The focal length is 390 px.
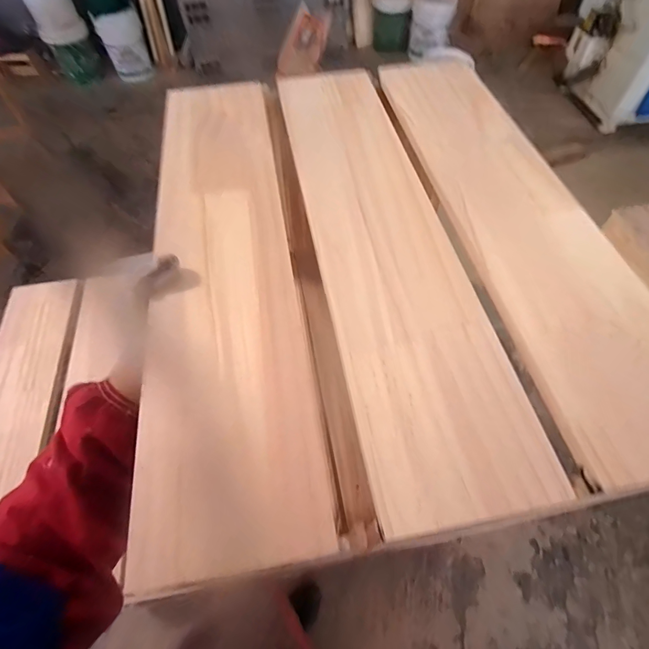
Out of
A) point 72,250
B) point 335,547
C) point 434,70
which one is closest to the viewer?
point 335,547

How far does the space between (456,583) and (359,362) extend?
121.3cm

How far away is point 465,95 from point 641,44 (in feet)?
7.834

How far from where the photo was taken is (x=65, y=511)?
30.5cm

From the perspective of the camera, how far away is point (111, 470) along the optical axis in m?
0.319

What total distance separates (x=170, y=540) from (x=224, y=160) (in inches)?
15.21

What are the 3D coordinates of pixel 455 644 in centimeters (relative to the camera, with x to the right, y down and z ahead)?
(37.3, 91.2, 109.8)

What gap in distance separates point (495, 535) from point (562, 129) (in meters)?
2.295

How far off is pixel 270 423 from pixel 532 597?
132.0cm

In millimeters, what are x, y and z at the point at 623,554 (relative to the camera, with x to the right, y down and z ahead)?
(949, 729, 1222)

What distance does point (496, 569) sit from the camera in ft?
3.907

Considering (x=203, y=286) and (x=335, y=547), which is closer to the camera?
(x=335, y=547)

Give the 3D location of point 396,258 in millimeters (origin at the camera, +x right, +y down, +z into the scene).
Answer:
(70, -64, 375)

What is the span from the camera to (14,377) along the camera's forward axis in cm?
68.3

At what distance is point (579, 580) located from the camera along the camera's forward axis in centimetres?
117.8

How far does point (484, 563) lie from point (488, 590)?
0.070m

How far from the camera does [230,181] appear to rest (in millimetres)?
427

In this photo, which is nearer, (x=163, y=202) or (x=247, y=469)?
(x=247, y=469)

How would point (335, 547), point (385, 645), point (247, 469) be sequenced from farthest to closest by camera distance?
point (385, 645) > point (247, 469) > point (335, 547)

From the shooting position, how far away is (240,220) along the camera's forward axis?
394 mm

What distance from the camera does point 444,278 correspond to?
359 millimetres

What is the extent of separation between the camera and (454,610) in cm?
114.2
